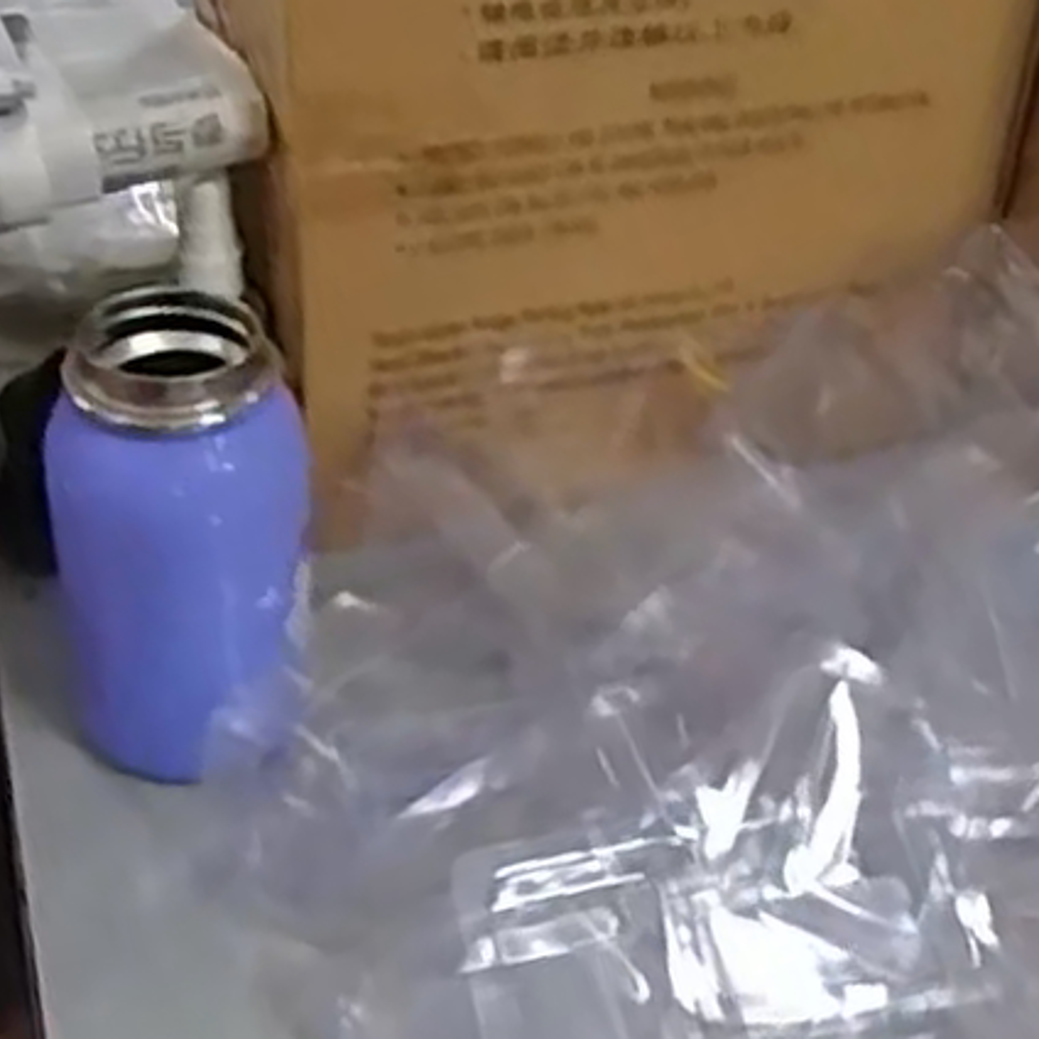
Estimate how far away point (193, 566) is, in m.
0.470
